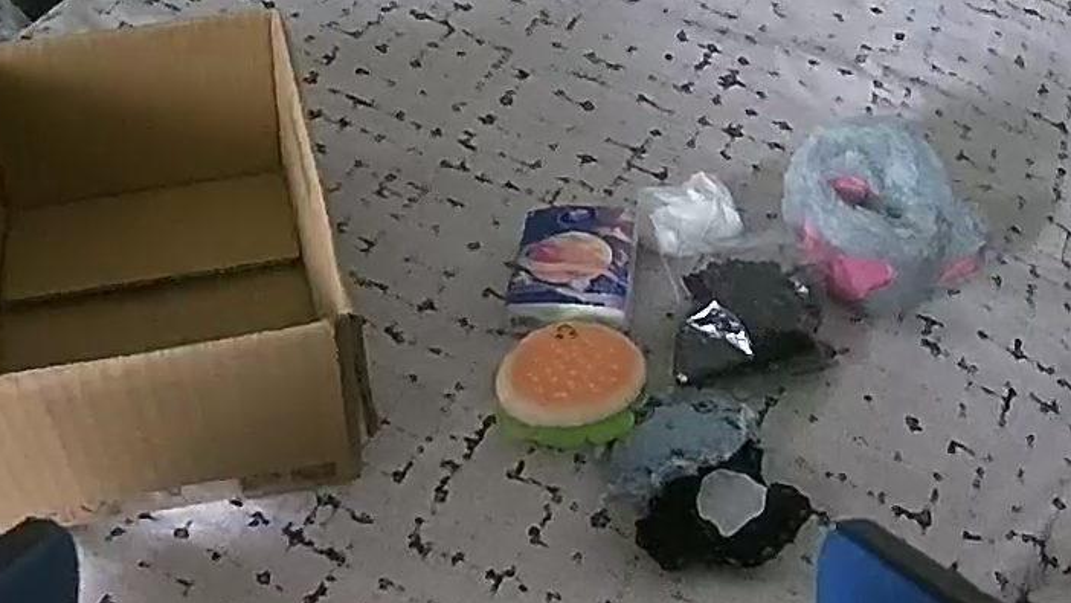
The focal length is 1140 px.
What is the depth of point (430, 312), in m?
0.50
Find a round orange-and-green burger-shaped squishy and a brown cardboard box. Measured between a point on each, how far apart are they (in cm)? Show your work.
Round orange-and-green burger-shaped squishy: at (569, 386), depth ≈ 43.1 cm
Brown cardboard box: at (128, 304), depth ≈ 48.9 cm
Difference in the image plane ≈ 19.0 cm
Depth difference = 48.9 − 43.1 = 5.8 cm
Total distance = √(difference in the image plane² + depth difference²) = √(19.0² + 5.8²) = 19.9 cm
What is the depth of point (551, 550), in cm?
41.1
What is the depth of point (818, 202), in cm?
46.3
